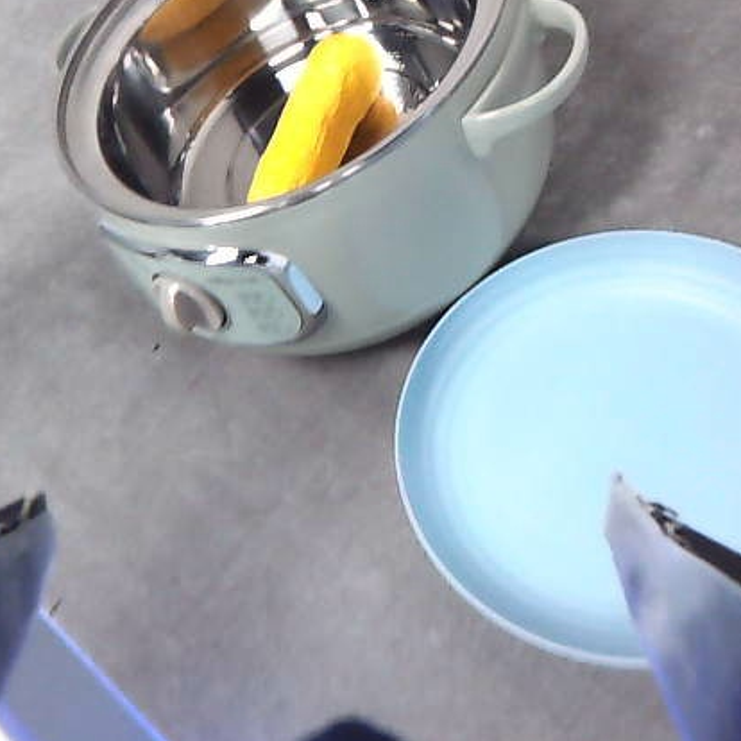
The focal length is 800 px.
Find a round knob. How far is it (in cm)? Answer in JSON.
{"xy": [187, 306], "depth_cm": 38.5}
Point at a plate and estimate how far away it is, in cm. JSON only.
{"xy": [668, 360], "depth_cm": 37.4}
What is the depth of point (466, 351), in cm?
40.6
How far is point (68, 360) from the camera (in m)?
0.519
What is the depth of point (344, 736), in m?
0.347
